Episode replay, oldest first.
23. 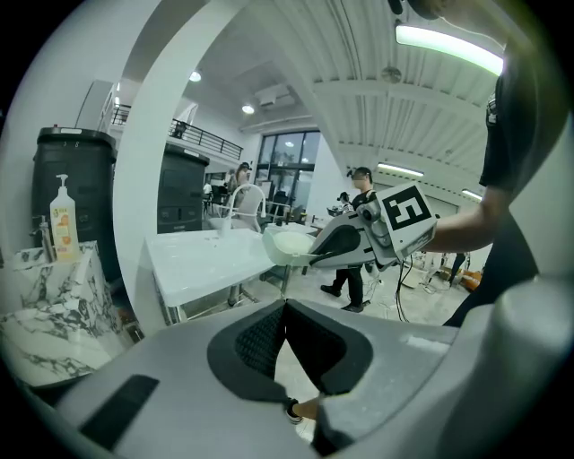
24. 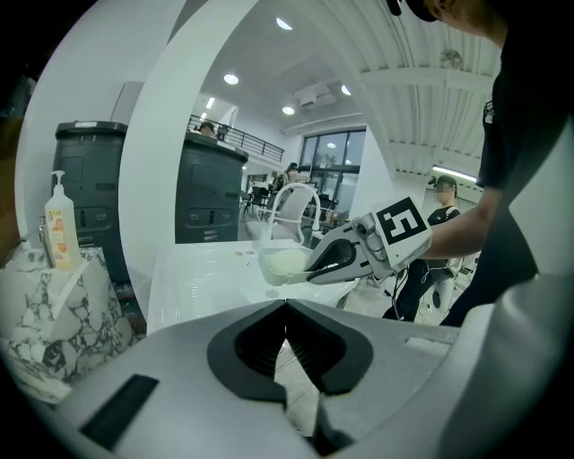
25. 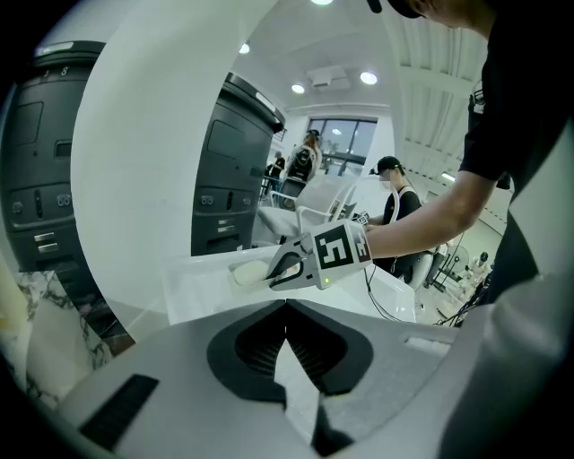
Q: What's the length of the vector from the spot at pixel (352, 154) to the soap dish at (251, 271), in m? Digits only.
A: 6.18
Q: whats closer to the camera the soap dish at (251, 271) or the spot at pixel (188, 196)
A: spot at pixel (188, 196)
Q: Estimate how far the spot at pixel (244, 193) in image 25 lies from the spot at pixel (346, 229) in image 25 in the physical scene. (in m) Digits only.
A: 0.61
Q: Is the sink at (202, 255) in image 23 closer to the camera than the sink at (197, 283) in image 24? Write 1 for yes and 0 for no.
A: 0
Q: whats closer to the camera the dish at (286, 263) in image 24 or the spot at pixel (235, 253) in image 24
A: dish at (286, 263) in image 24
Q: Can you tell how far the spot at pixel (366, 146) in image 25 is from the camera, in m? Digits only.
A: 4.38
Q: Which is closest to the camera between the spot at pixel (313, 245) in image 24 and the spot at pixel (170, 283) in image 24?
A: spot at pixel (170, 283) in image 24
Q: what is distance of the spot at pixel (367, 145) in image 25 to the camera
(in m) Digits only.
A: 4.34
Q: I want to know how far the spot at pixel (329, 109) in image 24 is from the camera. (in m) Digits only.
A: 4.33
